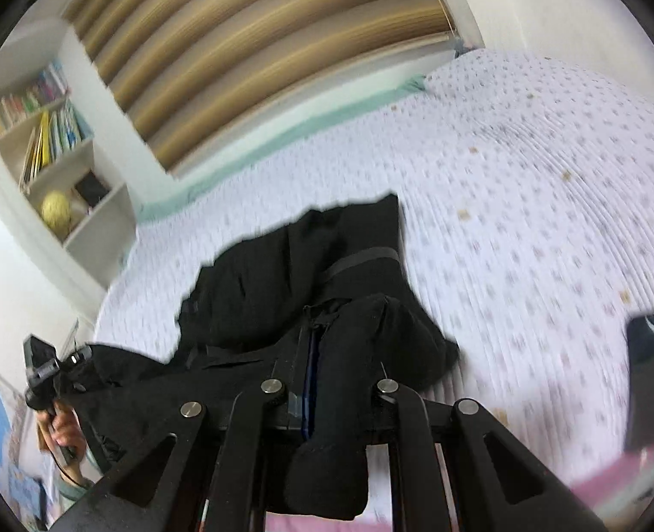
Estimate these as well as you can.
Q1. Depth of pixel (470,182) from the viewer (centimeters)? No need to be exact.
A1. The depth is 44 cm.

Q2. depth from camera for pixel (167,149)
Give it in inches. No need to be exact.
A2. Approximately 41 in.

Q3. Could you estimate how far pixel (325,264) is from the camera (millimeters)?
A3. I'd say 409 mm.

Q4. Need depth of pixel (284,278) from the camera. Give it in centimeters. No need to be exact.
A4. Around 41 cm.

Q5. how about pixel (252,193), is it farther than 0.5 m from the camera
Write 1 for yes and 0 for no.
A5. 1

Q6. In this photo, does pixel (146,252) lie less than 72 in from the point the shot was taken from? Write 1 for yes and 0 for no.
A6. 1

